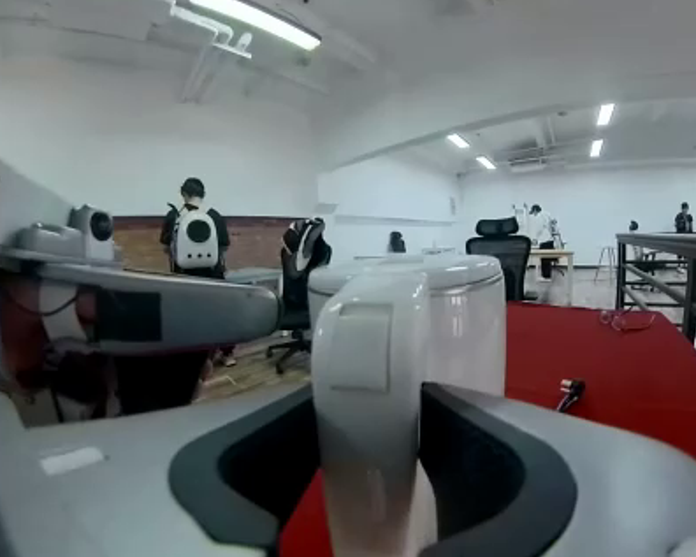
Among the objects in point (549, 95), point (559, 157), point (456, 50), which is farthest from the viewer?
point (559, 157)

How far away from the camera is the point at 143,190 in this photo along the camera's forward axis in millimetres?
2270

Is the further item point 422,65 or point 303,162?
point 303,162

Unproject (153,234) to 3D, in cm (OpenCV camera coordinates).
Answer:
(-204.9, -41.9, 244.4)

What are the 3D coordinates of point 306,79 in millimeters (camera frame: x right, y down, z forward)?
(-580, -2516, 2828)

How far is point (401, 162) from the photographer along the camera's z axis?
4.876m

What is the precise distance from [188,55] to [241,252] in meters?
2.306

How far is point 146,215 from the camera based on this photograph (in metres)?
2.332

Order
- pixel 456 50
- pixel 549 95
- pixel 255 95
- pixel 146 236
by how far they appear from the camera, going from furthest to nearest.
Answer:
pixel 255 95, pixel 146 236, pixel 456 50, pixel 549 95

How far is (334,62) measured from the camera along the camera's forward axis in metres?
2.589

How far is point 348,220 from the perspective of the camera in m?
4.257

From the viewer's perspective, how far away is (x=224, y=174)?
2817 mm

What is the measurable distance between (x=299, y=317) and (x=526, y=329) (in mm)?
1722

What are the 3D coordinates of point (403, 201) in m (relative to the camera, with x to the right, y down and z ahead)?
(1.098, -1.544, 5.024)

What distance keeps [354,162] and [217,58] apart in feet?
6.487

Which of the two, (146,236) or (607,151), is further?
(607,151)

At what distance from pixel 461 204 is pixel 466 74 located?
13.473 feet

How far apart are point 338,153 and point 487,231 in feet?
7.420

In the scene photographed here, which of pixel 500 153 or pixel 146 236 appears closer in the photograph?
pixel 146 236

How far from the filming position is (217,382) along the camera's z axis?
200.8cm

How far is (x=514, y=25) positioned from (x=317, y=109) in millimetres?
2725

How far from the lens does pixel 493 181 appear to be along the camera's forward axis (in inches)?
201.08

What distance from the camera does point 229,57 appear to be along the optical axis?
69.55 inches
